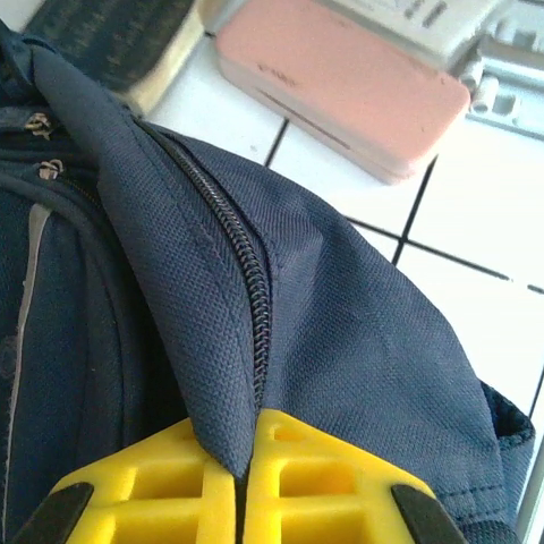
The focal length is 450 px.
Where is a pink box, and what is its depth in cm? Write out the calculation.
Pixel: (353, 90)
Opposite edges: (305, 130), (369, 32)
Apparent size = √((369 − 305)² + (130 − 32)²) = 117 px
Actual size ≈ 7.3 cm
Distance from the camera = focal length × actual size ÷ apparent size = 450 × 7.3 ÷ 117 = 28.1 cm
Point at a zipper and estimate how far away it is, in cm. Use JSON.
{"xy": [203, 181], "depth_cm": 9.6}
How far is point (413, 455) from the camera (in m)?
0.103
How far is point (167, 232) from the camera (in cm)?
8.4
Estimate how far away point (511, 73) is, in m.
0.278
